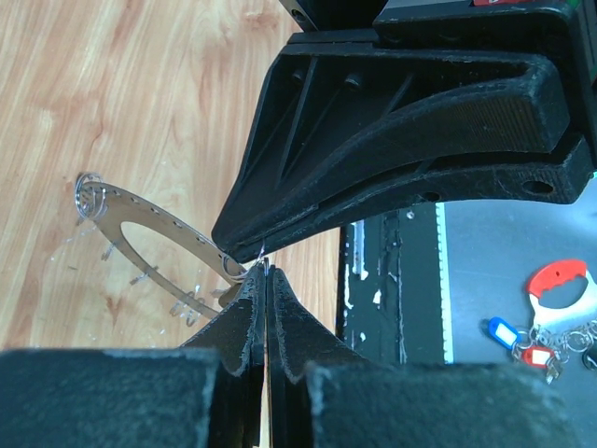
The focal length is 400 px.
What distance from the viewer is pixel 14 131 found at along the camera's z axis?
32.8 cm

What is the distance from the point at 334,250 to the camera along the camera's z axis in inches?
16.44

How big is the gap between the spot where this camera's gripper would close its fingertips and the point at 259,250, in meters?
0.012

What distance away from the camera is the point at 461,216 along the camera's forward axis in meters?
0.501

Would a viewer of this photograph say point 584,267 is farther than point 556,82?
Yes

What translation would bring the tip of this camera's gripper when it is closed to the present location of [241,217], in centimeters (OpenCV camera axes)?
(-1.0, -2.1, 0.5)

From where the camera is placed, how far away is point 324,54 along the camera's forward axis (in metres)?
0.133

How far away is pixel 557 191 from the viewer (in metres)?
0.114

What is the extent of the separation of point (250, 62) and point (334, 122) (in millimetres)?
347

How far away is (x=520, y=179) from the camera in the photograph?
0.379 ft

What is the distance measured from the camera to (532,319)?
49.5 centimetres

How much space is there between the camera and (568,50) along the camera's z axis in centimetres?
8.6

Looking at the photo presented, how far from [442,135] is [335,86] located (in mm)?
51

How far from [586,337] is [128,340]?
53.1cm

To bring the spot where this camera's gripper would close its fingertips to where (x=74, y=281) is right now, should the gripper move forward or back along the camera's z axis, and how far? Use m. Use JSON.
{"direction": "forward", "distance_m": 0.164}

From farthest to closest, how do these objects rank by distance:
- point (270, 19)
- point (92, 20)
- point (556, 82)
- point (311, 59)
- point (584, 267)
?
point (584, 267) → point (270, 19) → point (92, 20) → point (311, 59) → point (556, 82)

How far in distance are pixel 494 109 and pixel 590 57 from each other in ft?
0.074

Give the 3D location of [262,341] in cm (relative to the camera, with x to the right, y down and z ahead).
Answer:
(-0.8, 2.4, 8.4)

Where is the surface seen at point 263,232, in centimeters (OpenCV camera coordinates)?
(-1.3, 0.3, 15.0)

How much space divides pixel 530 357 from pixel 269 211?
451 mm

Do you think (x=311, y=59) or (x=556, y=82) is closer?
(x=556, y=82)

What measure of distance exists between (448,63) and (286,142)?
0.061 metres

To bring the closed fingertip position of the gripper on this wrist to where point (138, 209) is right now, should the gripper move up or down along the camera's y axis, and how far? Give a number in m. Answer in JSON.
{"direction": "up", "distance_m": 0.025}

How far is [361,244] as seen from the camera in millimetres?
433

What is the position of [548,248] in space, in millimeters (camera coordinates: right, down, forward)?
(323, 32, 544)

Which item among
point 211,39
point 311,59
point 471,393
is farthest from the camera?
point 211,39

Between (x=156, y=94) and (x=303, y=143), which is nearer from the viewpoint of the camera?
(x=303, y=143)
